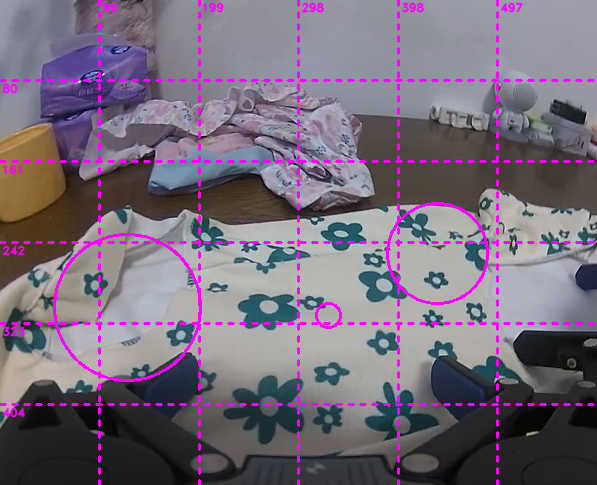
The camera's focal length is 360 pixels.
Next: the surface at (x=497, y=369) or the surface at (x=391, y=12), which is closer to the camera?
The surface at (x=497, y=369).
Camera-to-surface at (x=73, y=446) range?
53 millimeters.
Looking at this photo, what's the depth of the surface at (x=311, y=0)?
497 millimeters.
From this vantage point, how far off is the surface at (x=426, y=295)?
194 millimeters.
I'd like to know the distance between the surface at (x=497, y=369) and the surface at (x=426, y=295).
60 millimeters.
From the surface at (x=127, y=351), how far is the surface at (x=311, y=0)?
577 millimeters.
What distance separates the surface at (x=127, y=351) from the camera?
153 millimeters.
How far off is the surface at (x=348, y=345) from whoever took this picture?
164 millimeters.
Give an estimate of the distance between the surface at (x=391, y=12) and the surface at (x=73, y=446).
661 millimeters.
